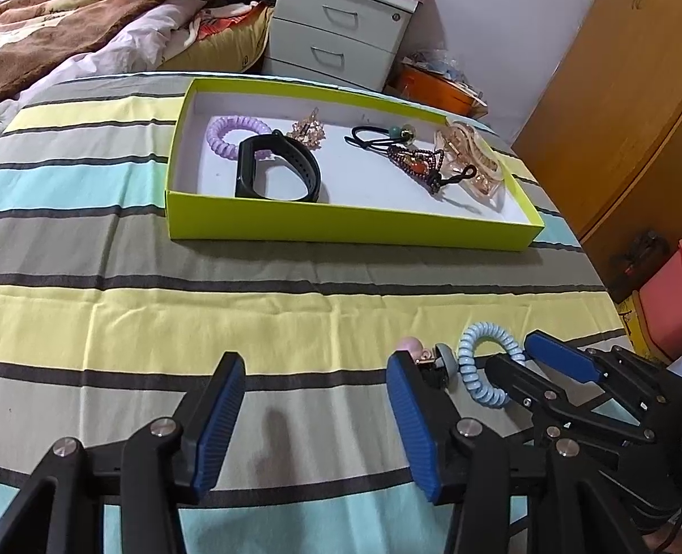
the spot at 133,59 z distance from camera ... 432 mm
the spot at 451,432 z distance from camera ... 78 mm
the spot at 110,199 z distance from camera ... 178 mm
